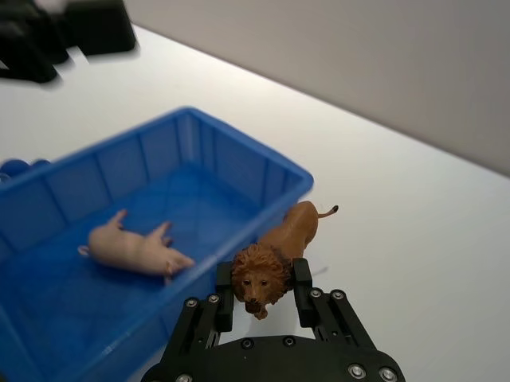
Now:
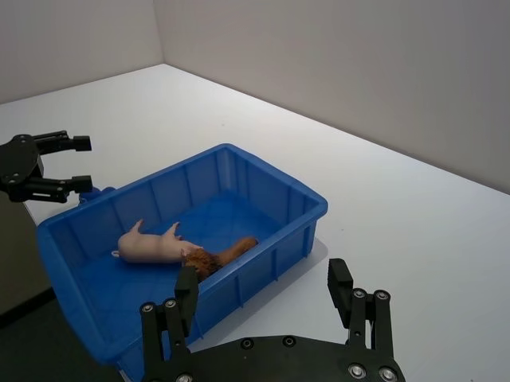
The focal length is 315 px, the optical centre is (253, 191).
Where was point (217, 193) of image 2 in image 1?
[178, 166]
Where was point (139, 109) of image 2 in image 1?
[75, 65]
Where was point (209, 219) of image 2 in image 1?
[170, 197]
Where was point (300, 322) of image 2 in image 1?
[285, 314]
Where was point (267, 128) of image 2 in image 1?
[230, 92]
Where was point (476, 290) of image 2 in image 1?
[459, 267]
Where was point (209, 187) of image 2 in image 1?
[169, 159]
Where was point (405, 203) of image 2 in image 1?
[382, 176]
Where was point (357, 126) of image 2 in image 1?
[328, 93]
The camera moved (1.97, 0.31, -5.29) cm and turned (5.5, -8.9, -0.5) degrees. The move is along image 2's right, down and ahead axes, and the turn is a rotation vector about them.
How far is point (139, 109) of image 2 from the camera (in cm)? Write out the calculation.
Match in image 1: (75, 65)
Lens distortion: small
Without the rotation = (75, 65) rotated by (-5.5, 8.9, 0.5) degrees = (140, 105)
Shift in y = 105 - 109 = -4 px, too small to triangulate
Depth by eye ≈ 69.1 cm
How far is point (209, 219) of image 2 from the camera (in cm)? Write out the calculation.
Match in image 1: (170, 197)
Lens distortion: small
Without the rotation = (170, 197) rotated by (-5.5, 8.9, 0.5) degrees = (220, 226)
Shift in x = 220 - 209 = 11 px
Pixels from centre = 220 - 253 = -33 px
Depth = (focal length × move right - pixels from centre × move ahead) / shift = (315 × 1.97 - (-33) × (-5.29)) / 11 = (620.55 - 174.57) / 11 = 445.98 / 11 = 40.5 cm
